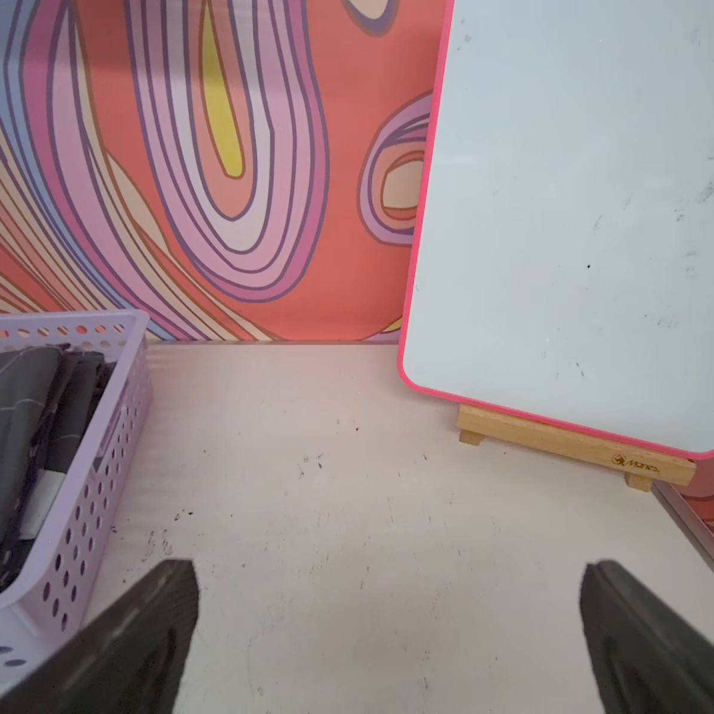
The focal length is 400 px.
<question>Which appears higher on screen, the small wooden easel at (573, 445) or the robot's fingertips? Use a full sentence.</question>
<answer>In the shot, the small wooden easel at (573, 445) appears higher than the robot's fingertips.</answer>
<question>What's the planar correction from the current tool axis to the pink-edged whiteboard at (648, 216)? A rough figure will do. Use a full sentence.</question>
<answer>To line the gripper up with the pink-edged whiteboard at (648, 216) in its own frame, it should move 17 cm right and 4 cm up.</answer>
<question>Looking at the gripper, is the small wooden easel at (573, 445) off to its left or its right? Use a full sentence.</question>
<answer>Measured against the claw, the small wooden easel at (573, 445) lies right.</answer>
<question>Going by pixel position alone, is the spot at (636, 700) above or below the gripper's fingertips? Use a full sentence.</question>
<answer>In the frame, the spot at (636, 700) is below the gripper's fingertips.</answer>
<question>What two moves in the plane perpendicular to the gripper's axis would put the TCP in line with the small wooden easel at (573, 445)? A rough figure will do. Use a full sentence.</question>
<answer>The in-plane displacement from the gripper axis to the small wooden easel at (573, 445) amounts to 15 cm right and 13 cm down.</answer>
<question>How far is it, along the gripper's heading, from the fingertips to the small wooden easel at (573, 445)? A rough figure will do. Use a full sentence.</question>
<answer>The remaining forward travel before the fingers are even with the small wooden easel at (573, 445) is 22 cm.</answer>
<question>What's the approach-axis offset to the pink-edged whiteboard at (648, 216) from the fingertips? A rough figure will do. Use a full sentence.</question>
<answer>For the fingertips to be even with the pink-edged whiteboard at (648, 216), the arm must advance 23 cm.</answer>
